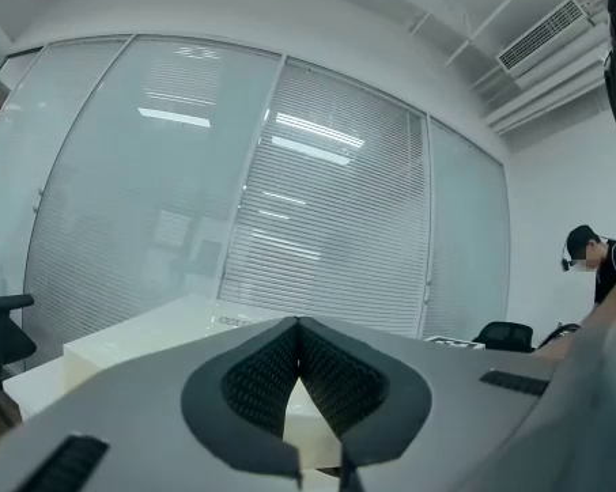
Is the point at 423,120 or is the point at 245,50 the farther one from the camera?
A: the point at 423,120
B: the point at 245,50
A
which is nearer, the point at 393,248 or the point at 129,313
A: the point at 393,248
B: the point at 129,313
B
Find the distance between the point at 286,233 and the camera.
A: 883 millimetres
B: 1516 millimetres
A
So how far away from us is the point at 408,222 in this picture?
A: 1063 millimetres
B: 566 millimetres
C: 161 millimetres
D: 302 millimetres
A
